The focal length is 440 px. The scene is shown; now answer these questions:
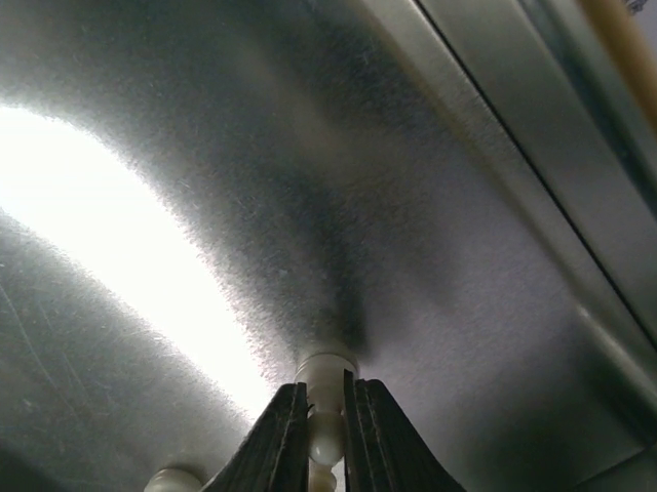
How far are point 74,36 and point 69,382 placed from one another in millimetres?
82

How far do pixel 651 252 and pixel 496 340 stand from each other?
3.9 centimetres

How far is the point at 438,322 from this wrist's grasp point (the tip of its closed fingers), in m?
0.031

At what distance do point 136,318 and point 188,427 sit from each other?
0.034 meters

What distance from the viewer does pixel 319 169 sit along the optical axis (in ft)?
0.298

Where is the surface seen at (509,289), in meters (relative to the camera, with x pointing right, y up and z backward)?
(0.041, -0.010, -0.099)

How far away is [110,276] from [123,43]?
0.050m

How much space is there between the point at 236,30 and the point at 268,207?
0.113 ft

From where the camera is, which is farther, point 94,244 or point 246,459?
point 94,244

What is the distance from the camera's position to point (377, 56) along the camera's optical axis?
0.274 ft

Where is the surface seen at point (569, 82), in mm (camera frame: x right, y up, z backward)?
(47, 32, -85)

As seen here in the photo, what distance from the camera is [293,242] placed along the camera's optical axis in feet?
0.316

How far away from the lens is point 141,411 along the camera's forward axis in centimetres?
11.3

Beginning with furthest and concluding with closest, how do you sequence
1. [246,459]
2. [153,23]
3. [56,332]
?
1. [56,332]
2. [153,23]
3. [246,459]

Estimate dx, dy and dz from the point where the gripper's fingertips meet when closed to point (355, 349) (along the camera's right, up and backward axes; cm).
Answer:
(0.5, 1.0, -1.0)

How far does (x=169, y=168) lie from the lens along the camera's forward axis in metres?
0.091

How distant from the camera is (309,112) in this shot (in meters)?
0.087

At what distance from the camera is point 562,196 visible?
93 mm

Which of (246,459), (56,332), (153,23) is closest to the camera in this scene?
(246,459)

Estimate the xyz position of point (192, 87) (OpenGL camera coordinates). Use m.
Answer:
(-0.027, 0.031, -0.086)

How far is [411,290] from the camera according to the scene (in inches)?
3.93

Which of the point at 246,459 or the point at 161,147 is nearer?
the point at 246,459

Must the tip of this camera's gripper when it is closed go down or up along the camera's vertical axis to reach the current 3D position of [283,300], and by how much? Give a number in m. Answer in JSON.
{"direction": "up", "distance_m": 0.022}

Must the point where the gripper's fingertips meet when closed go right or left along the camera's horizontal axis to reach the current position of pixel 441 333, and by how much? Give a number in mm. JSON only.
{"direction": "right", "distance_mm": 25}

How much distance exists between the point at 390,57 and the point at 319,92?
0.049 feet

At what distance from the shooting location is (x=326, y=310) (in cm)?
10.2

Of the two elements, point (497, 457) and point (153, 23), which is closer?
point (153, 23)
